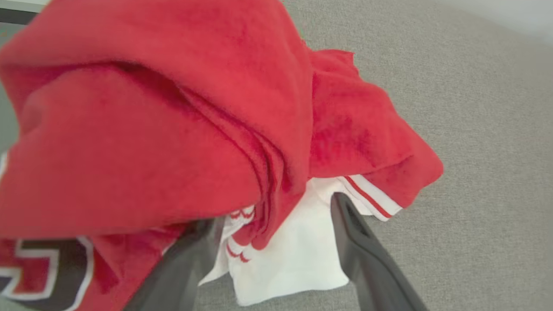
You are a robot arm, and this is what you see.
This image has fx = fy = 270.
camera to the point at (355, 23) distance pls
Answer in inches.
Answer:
10.0 inches
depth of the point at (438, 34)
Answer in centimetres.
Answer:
28.1 centimetres
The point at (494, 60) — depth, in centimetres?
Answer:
28.9 centimetres
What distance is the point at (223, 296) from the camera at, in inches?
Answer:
6.0 inches
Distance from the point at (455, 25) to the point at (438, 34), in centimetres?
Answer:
3.7 centimetres
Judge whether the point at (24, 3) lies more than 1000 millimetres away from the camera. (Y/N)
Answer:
N
